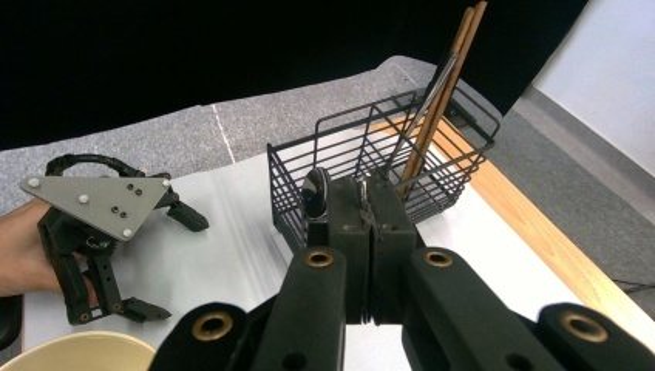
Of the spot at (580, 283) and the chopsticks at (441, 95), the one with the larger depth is the spot at (580, 283).
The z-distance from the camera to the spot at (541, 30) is one thousand ninety-seven millimetres.
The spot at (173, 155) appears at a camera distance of one thousand two hundred fifty-four millimetres.
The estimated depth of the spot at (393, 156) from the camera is three hundred sixty-four millimetres.
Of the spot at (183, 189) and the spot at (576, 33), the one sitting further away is the spot at (576, 33).
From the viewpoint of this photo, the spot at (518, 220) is four hundred forty-nine millimetres away.
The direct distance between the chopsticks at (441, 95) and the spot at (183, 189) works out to three hundred ten millimetres.
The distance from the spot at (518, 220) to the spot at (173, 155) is one thousand one hundred sixty-six millimetres.
